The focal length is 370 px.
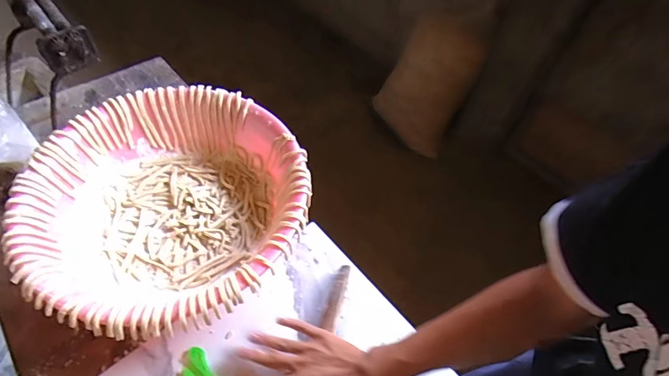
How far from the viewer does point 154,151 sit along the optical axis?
710 millimetres

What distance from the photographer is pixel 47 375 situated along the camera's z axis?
20.06 inches

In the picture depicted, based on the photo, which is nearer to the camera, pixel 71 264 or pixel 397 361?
pixel 397 361

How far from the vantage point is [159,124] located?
692 mm

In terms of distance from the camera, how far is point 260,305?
58.0cm

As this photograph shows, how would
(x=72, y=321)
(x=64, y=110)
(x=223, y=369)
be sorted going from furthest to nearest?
(x=64, y=110) → (x=223, y=369) → (x=72, y=321)

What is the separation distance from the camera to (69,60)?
555mm

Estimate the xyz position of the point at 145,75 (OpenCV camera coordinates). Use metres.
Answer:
(-0.447, -0.266, 0.875)

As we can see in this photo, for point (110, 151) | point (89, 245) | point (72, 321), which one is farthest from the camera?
point (110, 151)

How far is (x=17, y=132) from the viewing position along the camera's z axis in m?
0.604

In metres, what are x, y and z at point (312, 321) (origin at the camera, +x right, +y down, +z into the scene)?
(-0.034, 0.204, 0.576)

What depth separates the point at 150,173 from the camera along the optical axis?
2.294 ft

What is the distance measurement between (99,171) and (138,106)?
0.431 feet

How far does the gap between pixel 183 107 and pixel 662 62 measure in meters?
1.565

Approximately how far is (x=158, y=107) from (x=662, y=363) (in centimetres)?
73.9

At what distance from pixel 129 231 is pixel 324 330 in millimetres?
371

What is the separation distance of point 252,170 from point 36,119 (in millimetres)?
468

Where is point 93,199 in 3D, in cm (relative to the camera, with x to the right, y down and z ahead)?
(-40.8, 2.0, 62.9)

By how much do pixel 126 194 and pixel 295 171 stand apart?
315mm

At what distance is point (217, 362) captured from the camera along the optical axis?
52.6 centimetres

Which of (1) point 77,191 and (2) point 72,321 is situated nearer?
(2) point 72,321

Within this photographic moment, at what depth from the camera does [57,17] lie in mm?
570

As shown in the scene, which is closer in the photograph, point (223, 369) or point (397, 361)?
point (397, 361)
